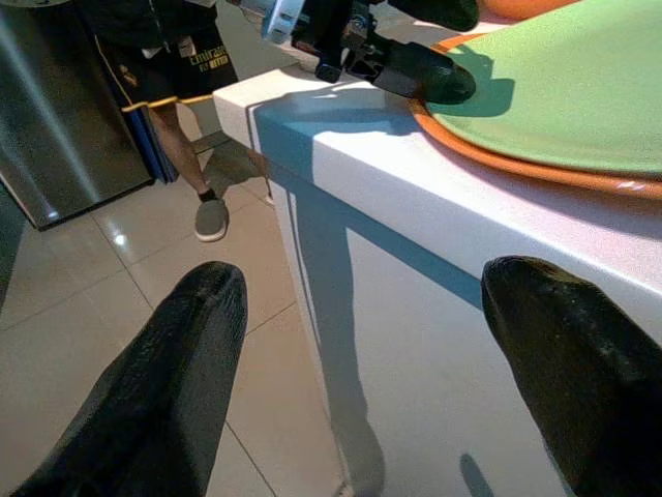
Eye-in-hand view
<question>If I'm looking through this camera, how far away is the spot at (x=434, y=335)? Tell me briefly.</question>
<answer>About 10.5 inches.</answer>
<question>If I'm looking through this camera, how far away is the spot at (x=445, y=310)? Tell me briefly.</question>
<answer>About 9.5 inches.</answer>
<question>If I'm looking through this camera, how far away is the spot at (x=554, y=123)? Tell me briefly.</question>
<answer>About 7.8 inches.</answer>
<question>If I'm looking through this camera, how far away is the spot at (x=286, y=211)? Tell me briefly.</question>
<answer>About 14.9 inches.</answer>
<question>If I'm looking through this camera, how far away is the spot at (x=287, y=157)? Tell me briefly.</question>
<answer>About 11.5 inches.</answer>
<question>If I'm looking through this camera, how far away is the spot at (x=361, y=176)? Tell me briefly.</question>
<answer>About 9.0 inches.</answer>
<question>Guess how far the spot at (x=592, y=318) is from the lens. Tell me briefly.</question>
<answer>Somewhere near 2.7 inches.</answer>
